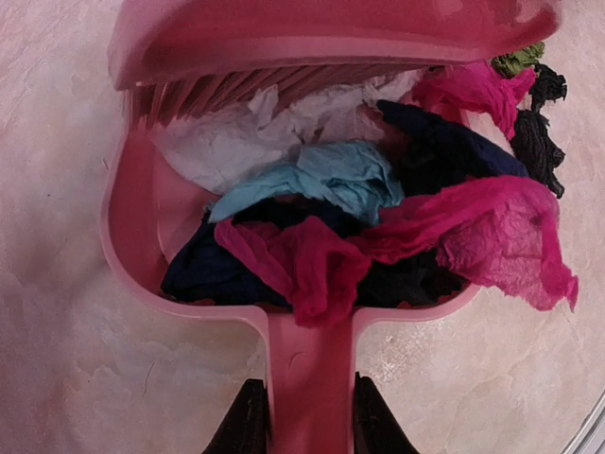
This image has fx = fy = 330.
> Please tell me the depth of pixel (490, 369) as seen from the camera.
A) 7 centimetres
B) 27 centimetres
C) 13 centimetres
C) 13 centimetres
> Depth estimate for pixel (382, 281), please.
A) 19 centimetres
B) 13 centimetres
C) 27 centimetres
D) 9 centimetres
D) 9 centimetres
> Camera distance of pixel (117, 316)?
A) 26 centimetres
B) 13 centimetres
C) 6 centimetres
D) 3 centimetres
B) 13 centimetres
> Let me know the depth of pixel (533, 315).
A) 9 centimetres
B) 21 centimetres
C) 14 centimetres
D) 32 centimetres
C) 14 centimetres
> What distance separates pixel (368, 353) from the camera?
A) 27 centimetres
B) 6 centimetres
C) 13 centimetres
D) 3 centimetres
C) 13 centimetres
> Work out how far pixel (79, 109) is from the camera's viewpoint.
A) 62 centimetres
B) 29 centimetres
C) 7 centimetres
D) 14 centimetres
D) 14 centimetres
